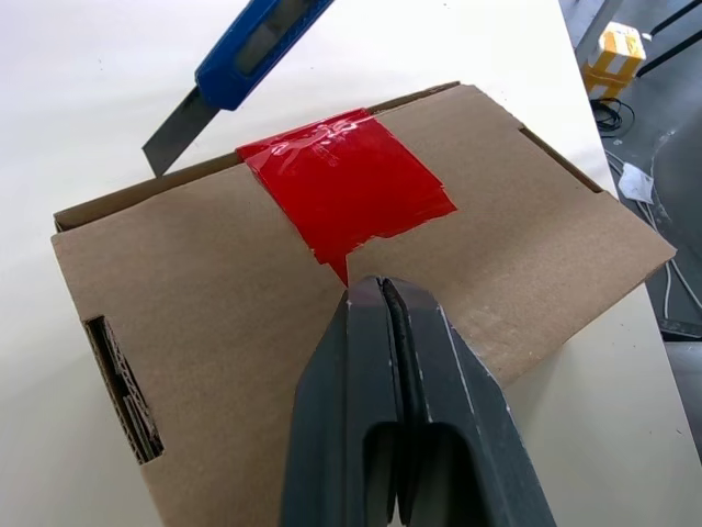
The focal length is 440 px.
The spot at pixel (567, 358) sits 163 millimetres from the camera.
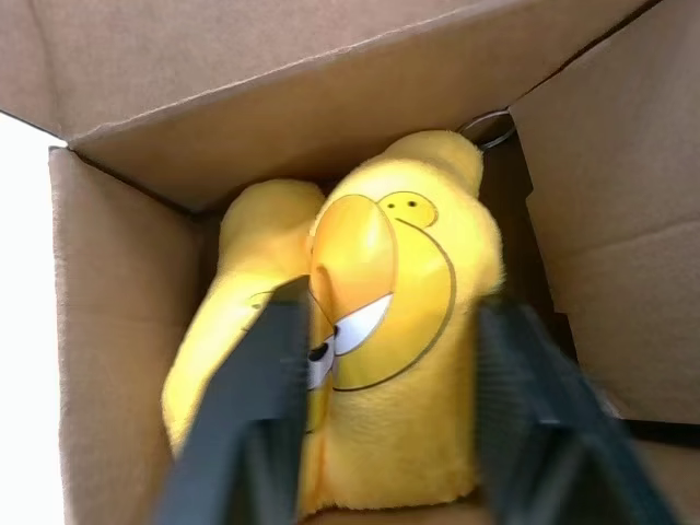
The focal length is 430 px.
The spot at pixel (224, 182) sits 123 millimetres from the camera.
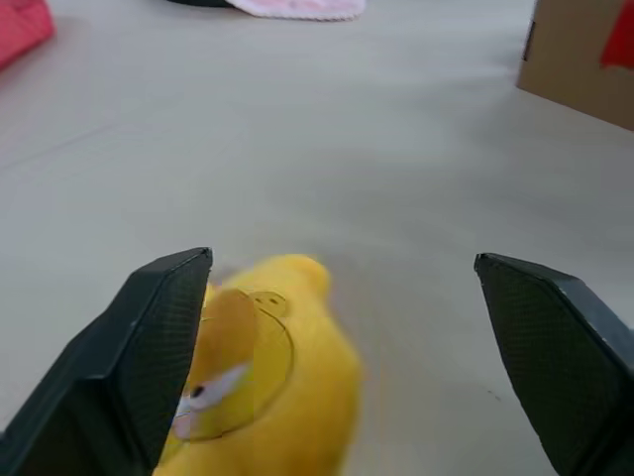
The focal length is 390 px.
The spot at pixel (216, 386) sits 105 millimetres from the camera.
